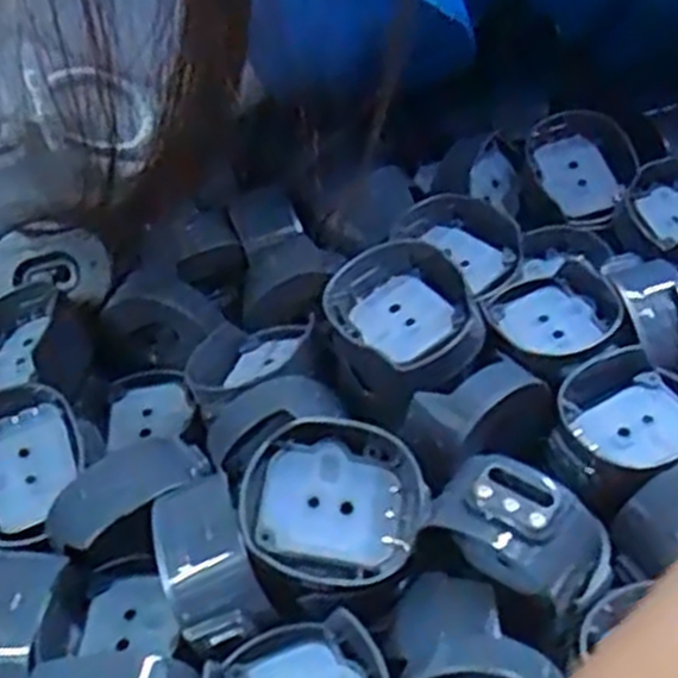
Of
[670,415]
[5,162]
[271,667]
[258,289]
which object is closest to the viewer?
[271,667]

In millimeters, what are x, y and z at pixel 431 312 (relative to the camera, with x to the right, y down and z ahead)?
(17, -5, 173)

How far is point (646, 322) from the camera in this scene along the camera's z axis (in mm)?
176

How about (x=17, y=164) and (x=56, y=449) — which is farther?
(x=17, y=164)

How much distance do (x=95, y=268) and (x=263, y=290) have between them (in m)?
0.041

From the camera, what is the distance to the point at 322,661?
14.3 cm

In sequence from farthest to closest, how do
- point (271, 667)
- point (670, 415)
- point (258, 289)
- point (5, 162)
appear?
point (5, 162), point (258, 289), point (670, 415), point (271, 667)

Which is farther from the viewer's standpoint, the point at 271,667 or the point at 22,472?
the point at 22,472

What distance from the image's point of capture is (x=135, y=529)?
168 millimetres

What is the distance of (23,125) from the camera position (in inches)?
8.55

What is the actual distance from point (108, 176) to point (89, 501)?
9.3cm

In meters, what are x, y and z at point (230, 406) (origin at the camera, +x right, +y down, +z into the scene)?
(-0.020, 0.012, 0.174)

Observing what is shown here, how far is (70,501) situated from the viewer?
0.554 ft

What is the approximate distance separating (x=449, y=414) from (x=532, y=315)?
0.036 metres

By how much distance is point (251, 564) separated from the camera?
0.146 meters

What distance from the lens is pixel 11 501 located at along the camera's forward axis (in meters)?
0.175

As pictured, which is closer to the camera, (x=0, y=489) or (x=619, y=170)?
(x=0, y=489)

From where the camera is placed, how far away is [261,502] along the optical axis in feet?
0.489

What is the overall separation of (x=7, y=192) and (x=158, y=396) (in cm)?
7.0

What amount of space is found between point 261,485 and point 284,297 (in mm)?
55

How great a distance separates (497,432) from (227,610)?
2.06 inches

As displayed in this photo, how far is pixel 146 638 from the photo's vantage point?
158mm

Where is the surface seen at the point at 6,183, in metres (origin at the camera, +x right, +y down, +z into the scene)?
(-0.079, -0.037, 0.232)
